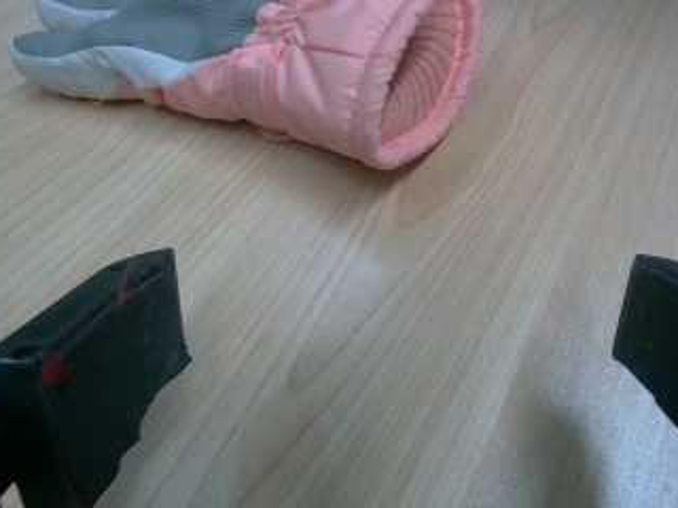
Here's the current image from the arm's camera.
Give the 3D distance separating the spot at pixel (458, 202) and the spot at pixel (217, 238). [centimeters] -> 7.9 cm
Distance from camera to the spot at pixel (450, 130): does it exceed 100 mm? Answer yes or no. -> yes
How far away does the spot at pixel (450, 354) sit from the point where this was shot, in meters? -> 0.117 m
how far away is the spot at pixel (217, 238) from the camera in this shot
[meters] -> 0.150 m
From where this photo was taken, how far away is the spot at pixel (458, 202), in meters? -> 0.148 m
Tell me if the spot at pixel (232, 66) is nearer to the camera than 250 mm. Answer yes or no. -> yes
